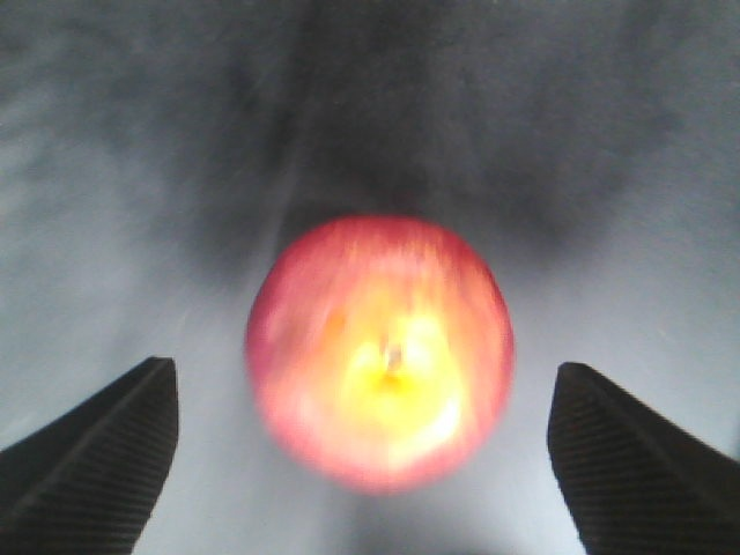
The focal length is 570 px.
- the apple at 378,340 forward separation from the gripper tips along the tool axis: 1.3 in
